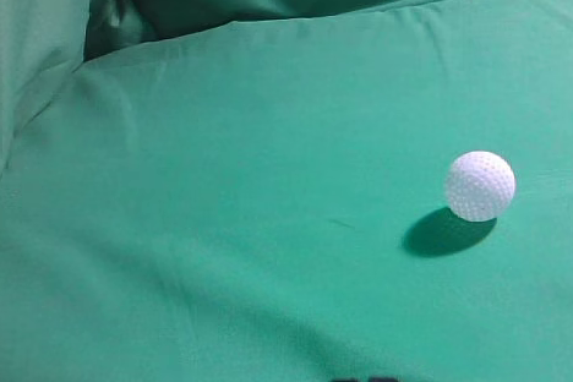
the ball real width ... 3.6 cm
